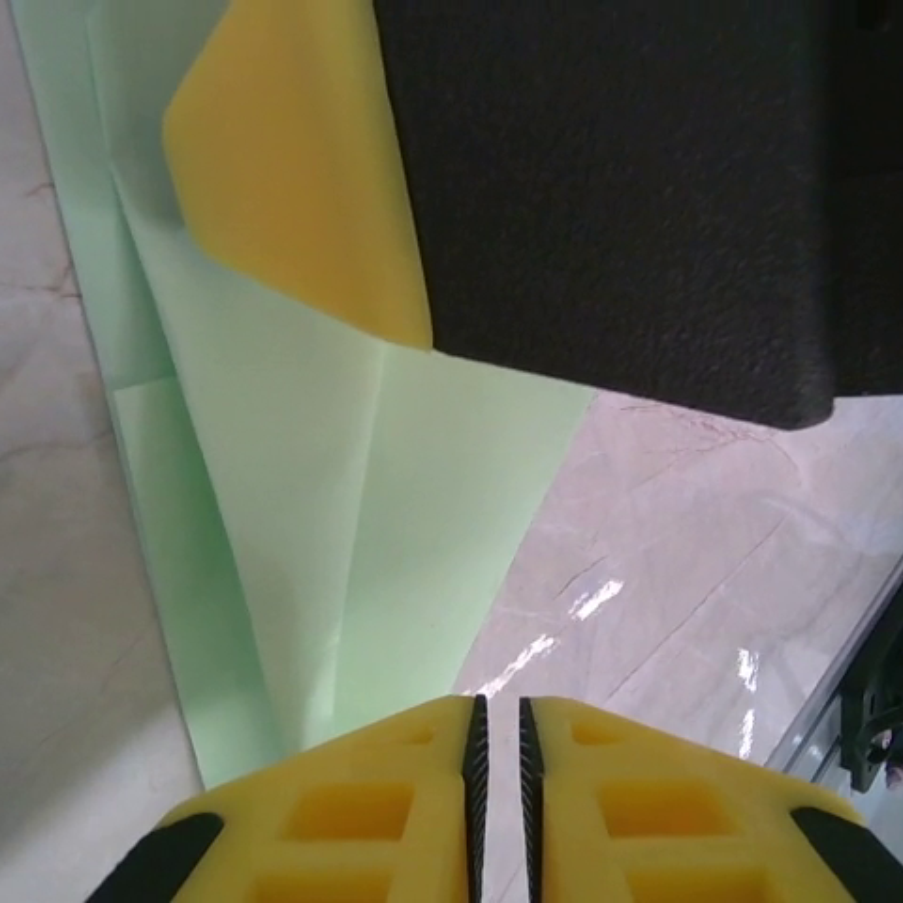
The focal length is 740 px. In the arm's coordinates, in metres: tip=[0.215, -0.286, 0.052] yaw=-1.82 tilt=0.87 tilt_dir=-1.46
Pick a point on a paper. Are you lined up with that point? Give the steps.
Paper: pixel (283, 490)
Where the gripper would land if lowered vertically: (331, 650)
Error right in the image: about -0.008 m
Error up in the image: about 0.027 m
Image right, in the arm's axes = (cos(yaw), sin(yaw)) = (cos(-1.82), sin(-1.82)) = (-0.247, -0.969)
Image up, in the arm's axes = (-sin(yaw), cos(yaw)) = (0.969, -0.247)
Move = error right * image right + error up * image up = -0.008 * (-0.247, -0.969) + 0.027 * (0.969, -0.247) = (0.028, 0.001) m
Target = tip + move = (0.215, -0.286) + (0.028, 0.001) = (0.243, -0.285) m
Distance to move = sqrt(0.028^2 + 0.001^2) = 0.028 m
Lined up (within 0.02 m)? 0.028 >= 0.02, so no
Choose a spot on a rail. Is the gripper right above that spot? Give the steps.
Rail: pixel (900, 569)
Where the gripper would land if lowered vertically: (331, 650)
Error right in the image: about 0.334 m
Error up in the image: about -0.074 m, ignoring height (the point only appears above the landing spot because of the viewpoint)
Image right, in the arm's axes = (cos(yaw), sin(yaw)) = (cos(-1.82), sin(-1.82)) = (-0.247, -0.969)
Image up, in the arm's axes = (-sin(yaw), cos(yaw)) = (0.969, -0.247)
Move = error right * image right + error up * image up = 0.334 * (-0.247, -0.969) + (-0.074) * (0.969, -0.247) = (-0.154, -0.305) m
Target = tip + move = (0.215, -0.286) + (-0.154, -0.305) = (0.061, -0.591) m
Distance to move = sqrt((-0.154)^2 + (-0.305)^2) = 0.342 m
Lined up (within 0.02 m)? 0.342 >= 0.02, so no
